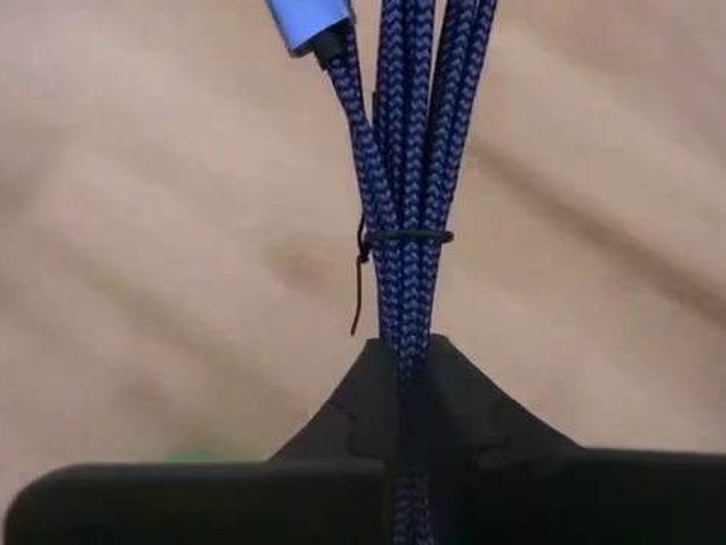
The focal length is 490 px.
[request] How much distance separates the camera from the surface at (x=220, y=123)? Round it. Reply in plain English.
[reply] Looks like 21 centimetres.
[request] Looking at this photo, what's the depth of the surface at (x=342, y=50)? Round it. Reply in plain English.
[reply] Looks like 9 centimetres.
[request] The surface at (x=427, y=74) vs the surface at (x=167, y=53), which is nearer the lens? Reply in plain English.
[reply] The surface at (x=427, y=74), by the look of it.
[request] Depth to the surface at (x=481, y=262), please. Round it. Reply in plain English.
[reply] Somewhere near 21 centimetres.
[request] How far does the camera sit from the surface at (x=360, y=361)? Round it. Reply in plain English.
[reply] It's roughly 9 centimetres from the lens.
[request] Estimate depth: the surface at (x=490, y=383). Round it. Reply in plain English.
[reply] About 8 centimetres.
